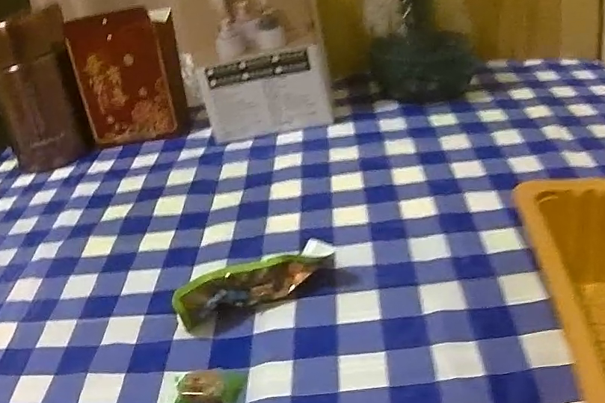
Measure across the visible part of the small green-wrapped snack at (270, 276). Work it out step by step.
Real size ~ 10.6 cm
Endpoints: (174, 309), (332, 256)
Size in the image = sqrt((332 - 174)**2 + (309 - 256)**2) = 167 px
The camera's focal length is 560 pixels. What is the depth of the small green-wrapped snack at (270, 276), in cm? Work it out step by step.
Depth = focal length * real size / size in the image = 560 * 10.6 / 167 = 35.5 cm
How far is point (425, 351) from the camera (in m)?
0.32
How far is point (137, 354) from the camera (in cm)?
35.8
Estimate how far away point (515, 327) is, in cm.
31.6
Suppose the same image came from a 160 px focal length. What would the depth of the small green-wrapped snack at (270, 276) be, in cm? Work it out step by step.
Depth = focal length * real size / size in the image = 160 * 10.6 / 167 = 10.2 cm
